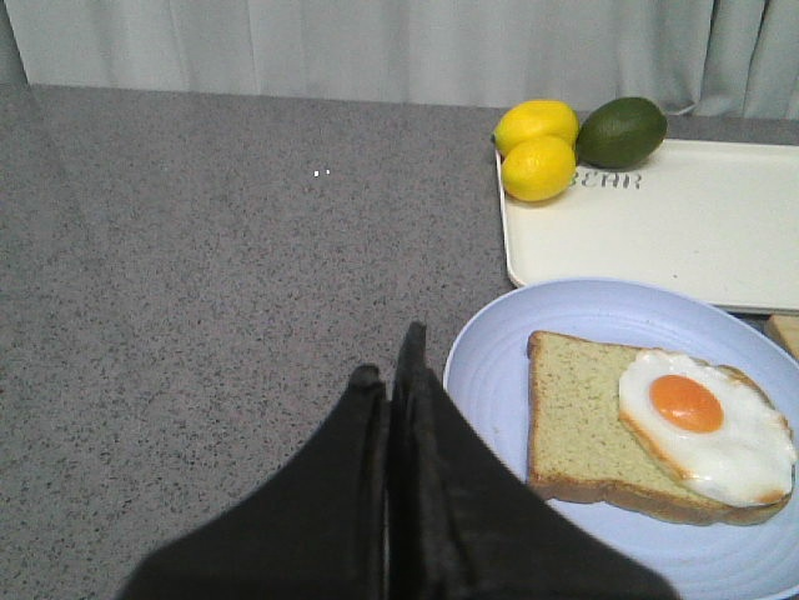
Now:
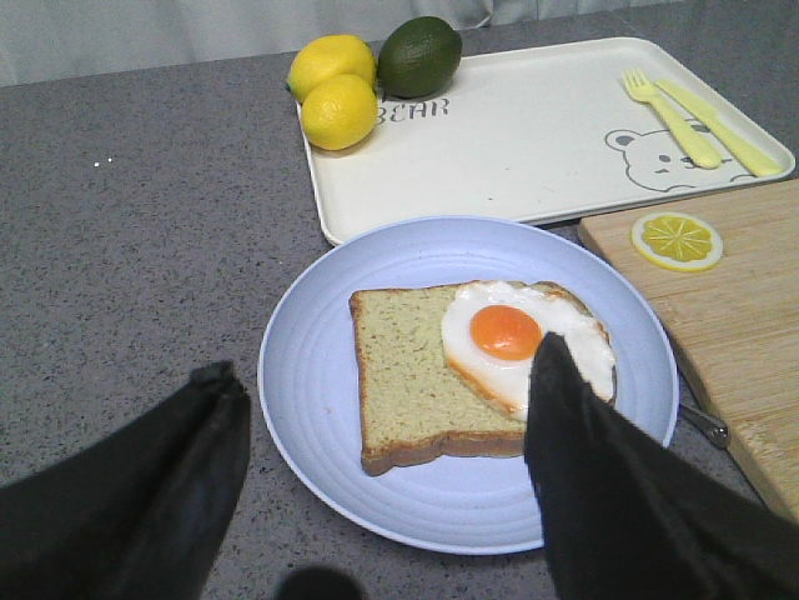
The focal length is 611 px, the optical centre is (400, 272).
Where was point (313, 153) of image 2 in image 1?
[506, 200]
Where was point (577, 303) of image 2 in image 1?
[761, 394]
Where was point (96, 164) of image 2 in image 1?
[316, 173]
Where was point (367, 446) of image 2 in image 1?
[535, 471]
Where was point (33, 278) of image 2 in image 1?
[256, 255]
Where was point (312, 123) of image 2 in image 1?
[514, 173]
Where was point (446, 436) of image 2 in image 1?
[612, 484]
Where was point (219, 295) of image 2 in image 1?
[407, 305]
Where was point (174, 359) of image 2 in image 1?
[363, 350]
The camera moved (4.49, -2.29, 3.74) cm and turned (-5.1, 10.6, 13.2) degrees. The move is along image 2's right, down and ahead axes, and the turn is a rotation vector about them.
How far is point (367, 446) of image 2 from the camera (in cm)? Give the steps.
In image 1: (535, 471)
Lens distortion: small
Corrected for the turn = (535, 471) rotated by (5.1, -10.6, -13.2) degrees = (452, 387)
Parallax in x = 452 − 367 = 85 px
Pixels from centre = 452 − 400 = 52 px
Depth = (focal length × move right − pixels from centre × move ahead) / parallax = (611 × 4.49 − 52 × 3.74) / 85 = (2743.39 − 194.48) / 85 = 2548.91 / 85 = 30.0 cm
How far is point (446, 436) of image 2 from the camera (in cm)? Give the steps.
In image 1: (612, 484)
Lens distortion: small
Corrected for the turn = (612, 484) rotated by (5.1, -10.6, -13.2) degrees = (522, 379)
Parallax in x = 522 − 446 = 76 px
Pixels from centre = 522 − 400 = 122 px
Depth = (focal length × move right − pixels from centre × move ahead) / parallax = (611 × 4.49 − 122 × 3.74) / 76 = (2743.39 − 456.28) / 76 = 2287.11 / 76 = 30.1 cm
